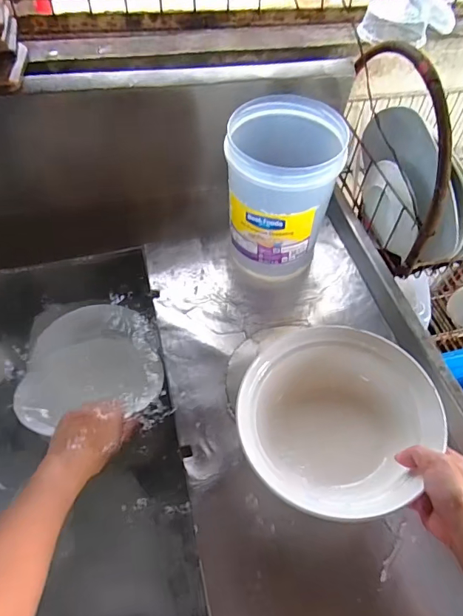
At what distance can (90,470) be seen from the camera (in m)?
0.494

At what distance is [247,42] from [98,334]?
0.512 meters

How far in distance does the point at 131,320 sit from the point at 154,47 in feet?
1.394

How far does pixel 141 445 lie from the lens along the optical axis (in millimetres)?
540

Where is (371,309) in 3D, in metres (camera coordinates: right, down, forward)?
(0.221, 0.002, 0.688)

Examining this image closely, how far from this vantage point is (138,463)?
533mm

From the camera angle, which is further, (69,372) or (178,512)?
(69,372)

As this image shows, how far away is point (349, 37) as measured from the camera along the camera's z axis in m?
0.731

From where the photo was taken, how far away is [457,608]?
0.511 meters

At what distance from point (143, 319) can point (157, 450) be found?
20.4 centimetres

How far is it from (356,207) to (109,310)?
0.461m

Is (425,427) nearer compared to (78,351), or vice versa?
(425,427)

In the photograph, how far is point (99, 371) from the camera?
620 mm

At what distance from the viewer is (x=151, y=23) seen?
69.7cm

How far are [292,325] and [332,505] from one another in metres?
0.277

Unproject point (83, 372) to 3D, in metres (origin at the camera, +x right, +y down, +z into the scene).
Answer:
(-0.211, 0.092, 0.622)

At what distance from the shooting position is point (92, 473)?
497 millimetres

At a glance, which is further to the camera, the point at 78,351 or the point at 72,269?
the point at 72,269

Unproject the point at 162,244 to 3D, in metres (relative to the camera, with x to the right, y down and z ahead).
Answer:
(-0.117, -0.107, 0.739)

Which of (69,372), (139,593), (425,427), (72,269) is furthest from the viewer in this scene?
(72,269)

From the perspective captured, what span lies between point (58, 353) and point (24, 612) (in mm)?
360

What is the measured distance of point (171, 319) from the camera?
26.02 inches

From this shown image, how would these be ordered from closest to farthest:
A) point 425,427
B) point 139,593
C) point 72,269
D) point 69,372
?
point 425,427
point 139,593
point 69,372
point 72,269
